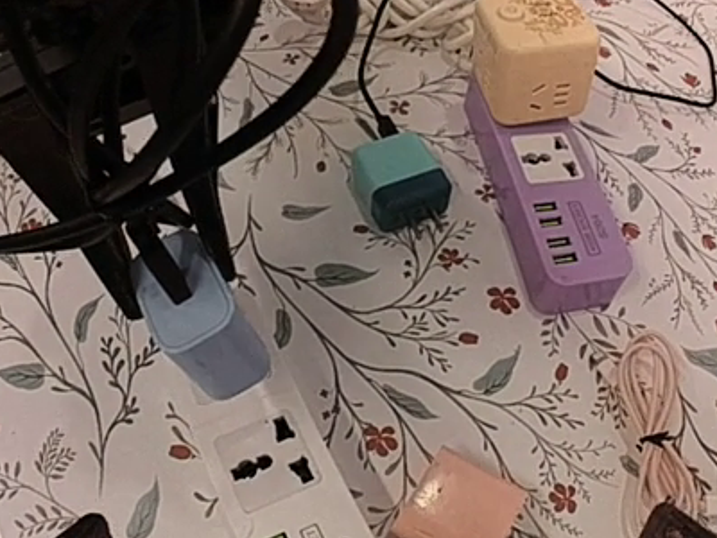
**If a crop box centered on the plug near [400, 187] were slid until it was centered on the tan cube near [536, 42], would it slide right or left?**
right

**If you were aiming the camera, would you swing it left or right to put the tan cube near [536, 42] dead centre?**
right

